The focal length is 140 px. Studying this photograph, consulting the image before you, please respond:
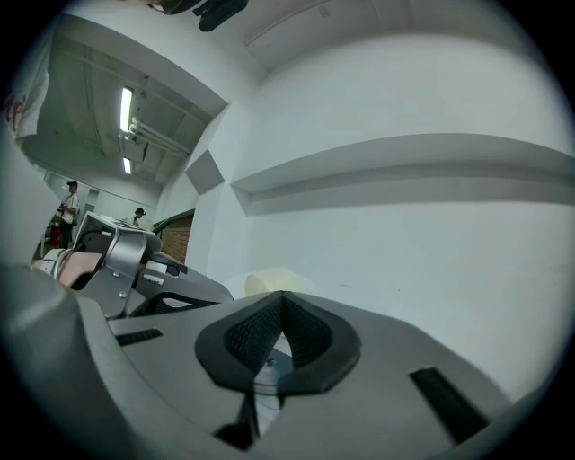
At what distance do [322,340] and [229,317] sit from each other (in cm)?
5.4

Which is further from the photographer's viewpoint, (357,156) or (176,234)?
(176,234)

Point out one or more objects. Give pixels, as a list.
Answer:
- food (270, 283)

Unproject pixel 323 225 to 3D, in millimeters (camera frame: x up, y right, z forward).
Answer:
(-3, 157, 540)

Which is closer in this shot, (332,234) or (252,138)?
(332,234)

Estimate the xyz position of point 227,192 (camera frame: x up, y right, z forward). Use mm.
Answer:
(188, -332, 733)

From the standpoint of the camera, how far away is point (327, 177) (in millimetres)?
581

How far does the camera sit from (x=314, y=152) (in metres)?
0.446

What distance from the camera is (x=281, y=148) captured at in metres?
0.555

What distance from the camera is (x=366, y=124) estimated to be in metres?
0.353

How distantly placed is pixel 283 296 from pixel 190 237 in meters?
1.037

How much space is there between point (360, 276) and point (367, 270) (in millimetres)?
31

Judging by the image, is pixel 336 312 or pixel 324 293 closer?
pixel 336 312

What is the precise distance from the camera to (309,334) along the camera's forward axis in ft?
0.236

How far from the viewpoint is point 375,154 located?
39.3cm

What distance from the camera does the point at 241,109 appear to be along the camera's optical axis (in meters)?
0.803

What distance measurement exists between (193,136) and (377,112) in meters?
3.282

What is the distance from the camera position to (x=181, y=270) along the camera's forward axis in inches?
4.76
